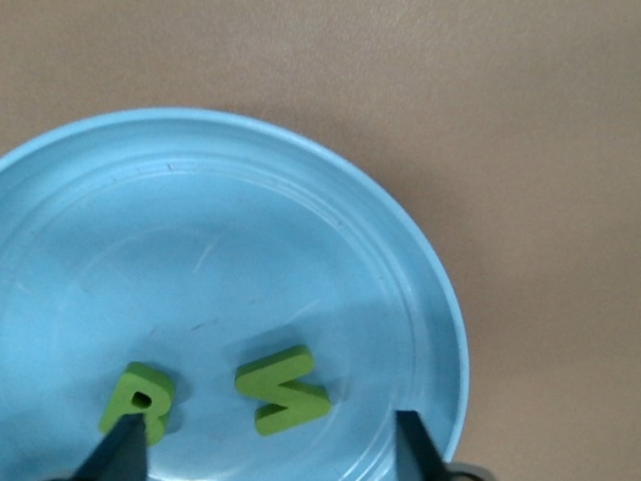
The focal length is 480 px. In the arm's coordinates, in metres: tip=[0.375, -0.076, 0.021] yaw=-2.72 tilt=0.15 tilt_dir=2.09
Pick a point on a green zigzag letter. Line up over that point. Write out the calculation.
Green zigzag letter: at (284, 391)
Going straight down, the gripper lands at: (271, 396)
Gap right in the image ~ 0.005 m
Gap up in the image ~ 0.001 m
Image right, in the arm's axes = (cos(yaw), sin(yaw)) = (cos(-2.72), sin(-2.72)) = (-0.912, -0.409)
Image up, in the arm's axes = (-sin(yaw), cos(yaw)) = (0.409, -0.912)
Move = gap right * image right + gap up * image up = 0.005 * (-0.912, -0.409) + 0.001 * (0.409, -0.912) = (-0.004, -0.003) m
Goal = tip + move = (0.375, -0.076) + (-0.004, -0.003) = (0.371, -0.079) m
Length of the move = sqrt((-0.004)**2 + (-0.003)**2) = 0.005 m
Lined up before the move (within 0.02 m)? 0.005 < 0.02, so yes
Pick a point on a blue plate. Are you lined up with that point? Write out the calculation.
Blue plate: at (177, 203)
Going straight down, the gripper lands at: (271, 396)
Gap right in the image ~ -0.032 m
Gap up in the image ~ 0.073 m
Image right, in the arm's axes = (cos(yaw), sin(yaw)) = (cos(-2.72), sin(-2.72)) = (-0.912, -0.409)
Image up, in the arm's axes = (-sin(yaw), cos(yaw)) = (0.409, -0.912)
Move = gap right * image right + gap up * image up = -0.032 * (-0.912, -0.409) + 0.073 * (0.409, -0.912) = (0.059, -0.053) m
Goal = tip + move = (0.375, -0.076) + (0.059, -0.053) = (0.434, -0.129) m
Length of the move = sqrt(0.059**2 + (-0.053)**2) = 0.079 m
Lined up (within 0.02 m)? 0.079 >= 0.02, so no
